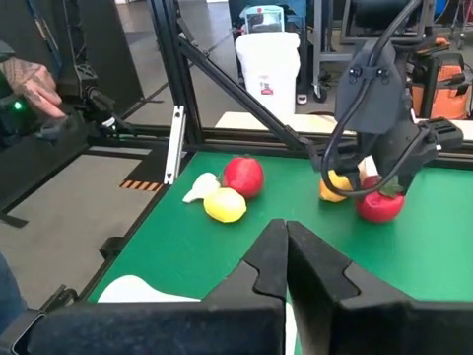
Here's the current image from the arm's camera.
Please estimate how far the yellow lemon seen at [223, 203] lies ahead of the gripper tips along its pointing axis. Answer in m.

About 0.34 metres along the axis.

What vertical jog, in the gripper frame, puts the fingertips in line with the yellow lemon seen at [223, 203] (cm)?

The gripper should go 15 centimetres down.

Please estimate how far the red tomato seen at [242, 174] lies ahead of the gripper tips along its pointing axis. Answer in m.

About 0.38 metres along the axis.

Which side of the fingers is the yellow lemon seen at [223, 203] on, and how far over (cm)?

Around 6 centimetres left.

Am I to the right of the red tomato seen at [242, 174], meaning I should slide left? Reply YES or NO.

YES.

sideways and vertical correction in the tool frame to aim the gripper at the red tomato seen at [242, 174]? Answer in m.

It's 0.03 metres left and 0.11 metres down in the gripper's frame.

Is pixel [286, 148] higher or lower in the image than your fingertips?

In the image, pixel [286, 148] appears higher than the fingertips.

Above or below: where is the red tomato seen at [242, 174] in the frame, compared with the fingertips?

In the frame, the red tomato seen at [242, 174] is above the fingertips.

